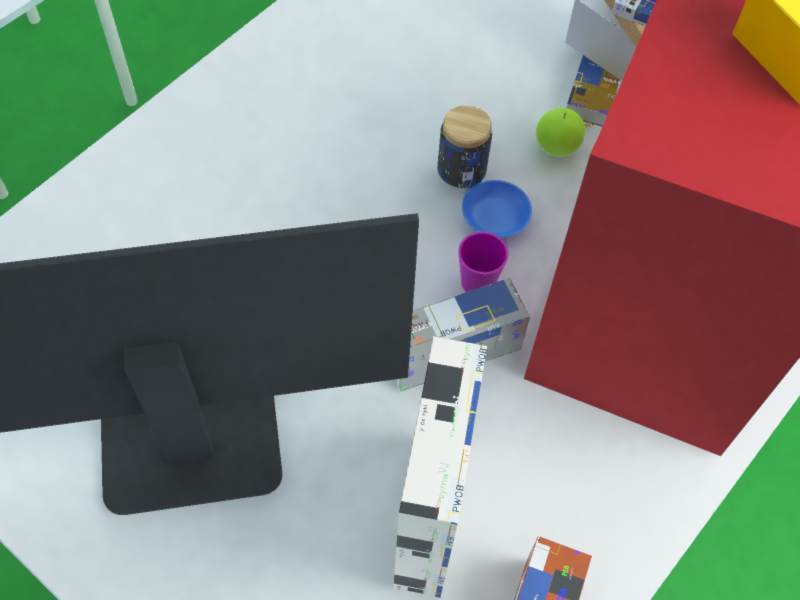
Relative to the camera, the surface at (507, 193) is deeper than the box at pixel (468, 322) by 20 centimetres.
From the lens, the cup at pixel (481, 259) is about 145 centimetres away.
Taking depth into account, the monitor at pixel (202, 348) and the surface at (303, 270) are 18 centimetres apart.
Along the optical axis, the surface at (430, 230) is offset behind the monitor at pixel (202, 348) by 38 centimetres.
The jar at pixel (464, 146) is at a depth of 145 centimetres.
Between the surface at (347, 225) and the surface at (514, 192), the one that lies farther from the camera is the surface at (514, 192).
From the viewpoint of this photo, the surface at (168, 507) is 128 centimetres away.
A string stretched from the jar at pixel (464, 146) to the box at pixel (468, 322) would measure 27 centimetres.
